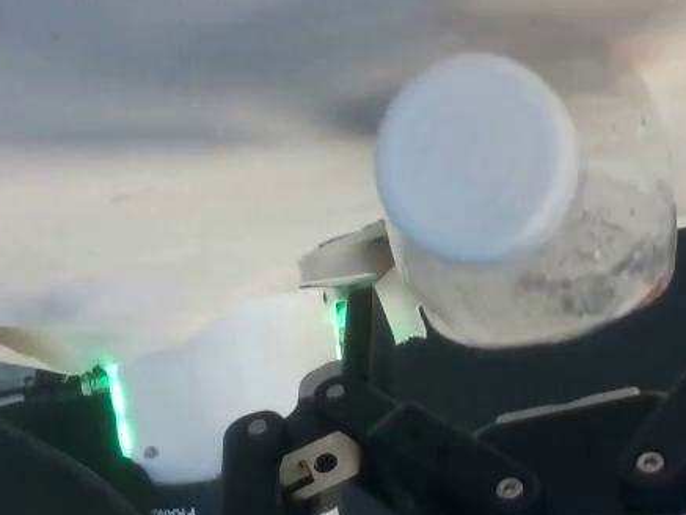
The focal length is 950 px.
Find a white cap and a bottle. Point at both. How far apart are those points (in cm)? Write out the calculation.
White cap: at (478, 159), depth ~ 15.1 cm
Bottle: at (529, 204), depth ~ 14.9 cm
Offset in the image plane ~ 1.1 cm
Depth offset = 15.1 - 14.9 = 0.2 cm
Straight-line distance = sqrt(offset in the image plane**2 + depth offset**2) = sqrt(1.1**2 + 0.2**2) = 1.1 cm
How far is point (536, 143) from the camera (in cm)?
14.9
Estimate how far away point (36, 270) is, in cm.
43.9
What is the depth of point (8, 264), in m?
0.41
